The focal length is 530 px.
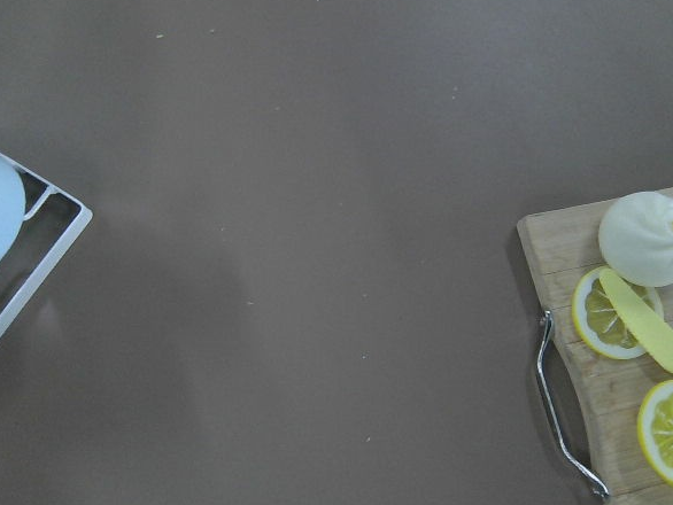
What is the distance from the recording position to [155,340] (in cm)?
32.1

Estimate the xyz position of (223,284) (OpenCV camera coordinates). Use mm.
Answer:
(-70, 20, 332)

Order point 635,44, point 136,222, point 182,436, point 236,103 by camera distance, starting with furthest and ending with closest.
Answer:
point 635,44
point 236,103
point 136,222
point 182,436

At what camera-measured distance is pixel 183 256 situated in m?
0.335

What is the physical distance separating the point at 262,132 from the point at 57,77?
5.58 inches

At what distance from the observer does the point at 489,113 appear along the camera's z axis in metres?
0.373

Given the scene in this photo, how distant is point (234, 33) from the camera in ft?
1.231

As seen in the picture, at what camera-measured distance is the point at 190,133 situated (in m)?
0.355

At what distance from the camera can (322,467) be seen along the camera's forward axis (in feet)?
1.016

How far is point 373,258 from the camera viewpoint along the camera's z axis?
0.342 m

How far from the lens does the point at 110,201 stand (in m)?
0.340

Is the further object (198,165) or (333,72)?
(333,72)

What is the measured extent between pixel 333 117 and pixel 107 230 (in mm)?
164

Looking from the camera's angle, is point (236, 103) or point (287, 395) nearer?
point (287, 395)

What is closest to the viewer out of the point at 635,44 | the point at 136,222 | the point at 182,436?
the point at 182,436

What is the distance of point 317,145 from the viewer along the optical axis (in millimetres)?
359

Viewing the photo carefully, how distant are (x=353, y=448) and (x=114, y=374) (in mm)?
147

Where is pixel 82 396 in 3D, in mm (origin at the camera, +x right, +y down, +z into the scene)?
(-147, 84, 311)

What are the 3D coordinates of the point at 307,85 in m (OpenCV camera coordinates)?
(-0.020, -0.115, 0.369)

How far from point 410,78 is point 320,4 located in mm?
86

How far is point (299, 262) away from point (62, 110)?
0.186 metres

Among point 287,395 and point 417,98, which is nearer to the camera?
point 287,395

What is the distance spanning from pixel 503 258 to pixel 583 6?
8.37 inches
